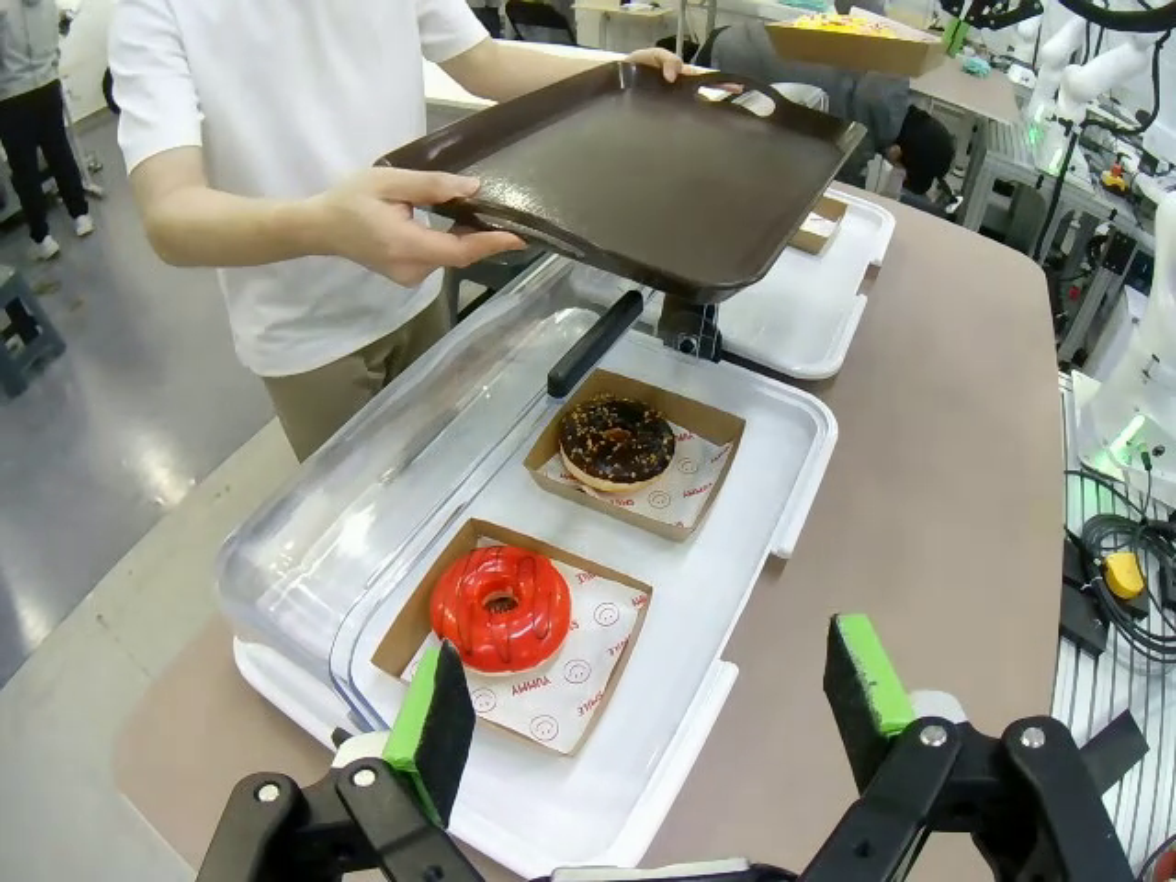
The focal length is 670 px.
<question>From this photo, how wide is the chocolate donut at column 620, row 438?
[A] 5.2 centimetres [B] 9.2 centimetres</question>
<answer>B</answer>
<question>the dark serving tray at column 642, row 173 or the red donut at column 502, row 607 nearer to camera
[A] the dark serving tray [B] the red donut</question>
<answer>B</answer>
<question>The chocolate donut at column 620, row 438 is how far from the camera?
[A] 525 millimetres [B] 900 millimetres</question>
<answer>A</answer>
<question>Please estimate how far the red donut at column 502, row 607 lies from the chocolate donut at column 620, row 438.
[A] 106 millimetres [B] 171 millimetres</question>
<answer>B</answer>
